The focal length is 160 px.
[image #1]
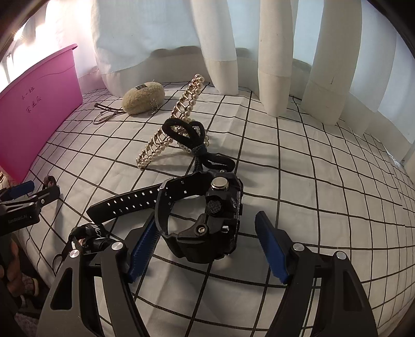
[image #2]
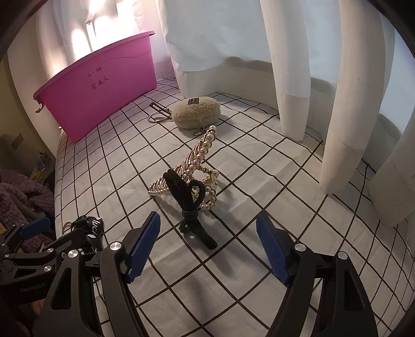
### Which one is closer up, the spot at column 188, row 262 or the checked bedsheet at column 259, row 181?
the spot at column 188, row 262

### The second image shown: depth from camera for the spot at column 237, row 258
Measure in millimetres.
127 millimeters

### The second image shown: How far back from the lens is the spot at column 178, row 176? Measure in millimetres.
130 millimeters

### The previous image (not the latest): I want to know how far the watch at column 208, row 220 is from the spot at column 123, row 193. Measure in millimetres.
82 millimeters

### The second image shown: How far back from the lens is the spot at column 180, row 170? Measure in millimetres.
141 millimeters

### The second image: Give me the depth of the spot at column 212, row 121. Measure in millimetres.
234 millimeters

